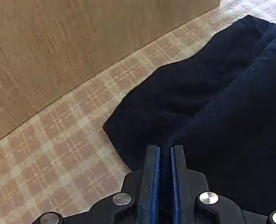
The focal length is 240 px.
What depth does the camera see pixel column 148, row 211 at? approximately 7.7 cm
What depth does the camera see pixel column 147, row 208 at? approximately 7.9 cm
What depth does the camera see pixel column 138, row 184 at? approximately 9.3 cm
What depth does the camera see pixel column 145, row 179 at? approximately 9.3 cm
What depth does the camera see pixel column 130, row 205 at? approximately 7.7 cm
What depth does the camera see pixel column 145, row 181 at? approximately 9.2 cm
